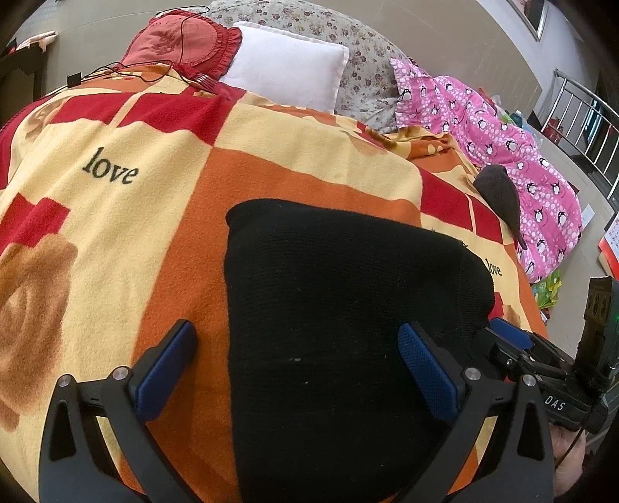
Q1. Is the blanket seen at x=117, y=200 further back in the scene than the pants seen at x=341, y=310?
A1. Yes.

